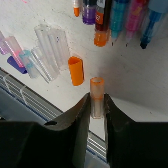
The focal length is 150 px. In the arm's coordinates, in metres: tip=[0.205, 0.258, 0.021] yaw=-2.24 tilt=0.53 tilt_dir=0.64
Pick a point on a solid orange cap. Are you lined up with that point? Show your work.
Solid orange cap: at (76, 70)
Spot straight below the gripper: (97, 97)
Gap right in the image ≈ -0.023 m
Gap up in the image ≈ 0.025 m
Image right, in the arm's axes = (cos(yaw), sin(yaw)) = (cos(-2.24), sin(-2.24)) = (-0.620, -0.784)
Image up, in the arm's axes = (-sin(yaw), cos(yaw)) = (0.784, -0.620)
Move = gap right · image right + gap up · image up = -0.023 · (-0.620, -0.784) + 0.025 · (0.784, -0.620) = (0.034, 0.003) m
Target = tip + move = (0.205, 0.258) + (0.034, 0.003) = (0.239, 0.261) m
Length of the move = √(0.034² + 0.003²) = 0.034 m
Lined up (within 0.02 m)? 0.034 ≥ 0.02, so no
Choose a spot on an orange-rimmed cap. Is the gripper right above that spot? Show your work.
Orange-rimmed cap: at (97, 86)
Spot straight below the gripper: (97, 97)
Gap right in the image ≈ 0.003 m
Gap up in the image ≈ 0.022 m
Image right, in the arm's axes = (cos(yaw), sin(yaw)) = (cos(-2.24), sin(-2.24)) = (-0.620, -0.784)
Image up, in the arm's axes = (-sin(yaw), cos(yaw)) = (0.784, -0.620)
Move = gap right · image right + gap up · image up = 0.003 · (-0.620, -0.784) + 0.022 · (0.784, -0.620) = (0.015, -0.016) m
Target = tip + move = (0.205, 0.258) + (0.015, -0.016) = (0.220, 0.242) m
Length of the move = √(0.015² + (-0.016)²) = 0.022 m
Lined up (within 0.02 m)? 0.022 ≥ 0.02, so no
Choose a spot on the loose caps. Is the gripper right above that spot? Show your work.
Loose caps: at (47, 49)
Spot straight below the gripper: (97, 97)
Gap right in the image ≈ -0.054 m
Gap up in the image ≈ 0.040 m
Image right, in the arm's axes = (cos(yaw), sin(yaw)) = (cos(-2.24), sin(-2.24)) = (-0.620, -0.784)
Image up, in the arm's axes = (-sin(yaw), cos(yaw)) = (0.784, -0.620)
Move = gap right · image right + gap up · image up = -0.054 · (-0.620, -0.784) + 0.040 · (0.784, -0.620) = (0.065, 0.018) m
Target = tip + move = (0.205, 0.258) + (0.065, 0.018) = (0.270, 0.276) m
Length of the move = √(0.065² + 0.018²) = 0.067 m
Lined up (within 0.02 m)? 0.067 ≥ 0.02, so no
